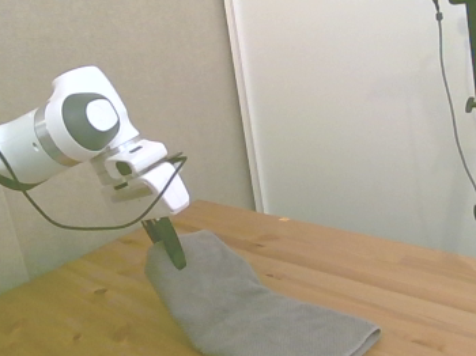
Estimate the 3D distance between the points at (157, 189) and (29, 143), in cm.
18.0
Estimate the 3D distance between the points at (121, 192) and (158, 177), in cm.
12.2
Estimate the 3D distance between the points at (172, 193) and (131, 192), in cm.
9.9
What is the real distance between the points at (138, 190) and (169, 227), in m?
0.080
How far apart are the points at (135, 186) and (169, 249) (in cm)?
11.7
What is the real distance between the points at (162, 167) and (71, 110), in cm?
15.4
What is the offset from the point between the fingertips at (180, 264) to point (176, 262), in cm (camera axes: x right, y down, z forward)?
-0.4, -0.6, -1.6
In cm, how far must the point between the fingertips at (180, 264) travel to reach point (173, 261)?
1.7
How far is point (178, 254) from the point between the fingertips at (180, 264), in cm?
2.2
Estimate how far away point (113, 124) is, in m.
0.762
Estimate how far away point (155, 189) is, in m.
0.779
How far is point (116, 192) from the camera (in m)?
0.883
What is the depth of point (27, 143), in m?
0.719
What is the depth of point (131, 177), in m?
0.802
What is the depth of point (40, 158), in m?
0.724
